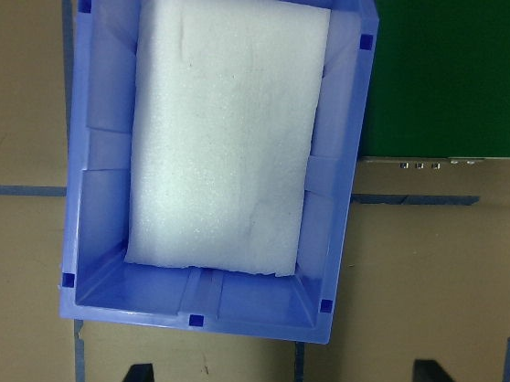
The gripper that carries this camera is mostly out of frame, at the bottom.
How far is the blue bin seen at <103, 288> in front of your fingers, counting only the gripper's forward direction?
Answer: About 0.185 m.
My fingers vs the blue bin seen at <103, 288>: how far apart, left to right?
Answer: Left by 0.131 m.
